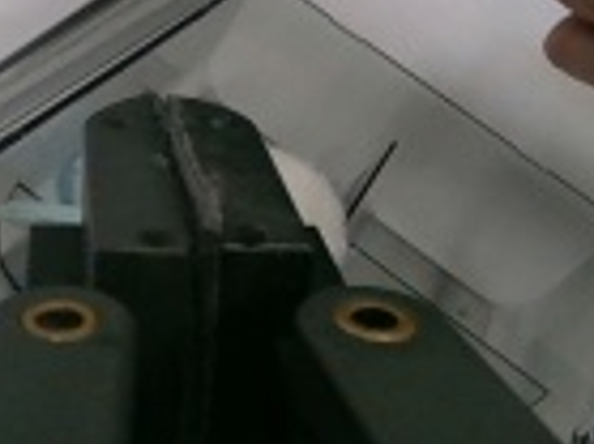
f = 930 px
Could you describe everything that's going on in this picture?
A dark gripper with two closed jaws and brass-coloured rings fills the lower left, partly hiding a rounded white object behind it. Below is a pale surface marked with thin black lines, with what looks like clear or shiny material along the upper left. A bit of someone's fingers shows at the top right corner.
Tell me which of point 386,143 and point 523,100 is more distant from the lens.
point 523,100
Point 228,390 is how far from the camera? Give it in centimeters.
~8.0 centimeters
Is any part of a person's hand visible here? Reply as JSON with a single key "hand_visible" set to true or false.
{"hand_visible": true}
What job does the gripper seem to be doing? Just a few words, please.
Possibly handling a rounded white object
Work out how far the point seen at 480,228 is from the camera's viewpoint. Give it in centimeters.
~28.9 centimeters
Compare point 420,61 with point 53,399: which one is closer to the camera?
point 53,399
